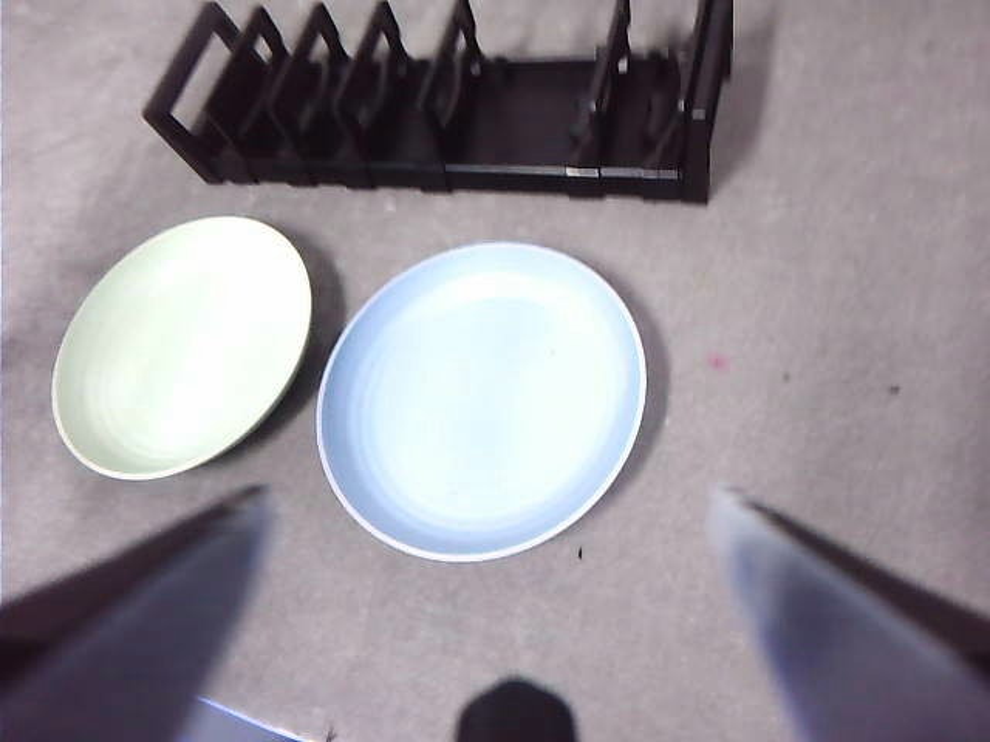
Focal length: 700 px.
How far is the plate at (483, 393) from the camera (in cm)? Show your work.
Actual size ≈ 19.9 cm
Opposite edges: (317, 401), (644, 401)
Size in the image = 644 - 317 = 327 px
Distance from the camera = focal length * actual size / size in the image = 700 * 19.9 / 327 = 42.6 cm
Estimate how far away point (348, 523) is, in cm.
42.1
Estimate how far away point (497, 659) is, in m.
0.37
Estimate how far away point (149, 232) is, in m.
0.57
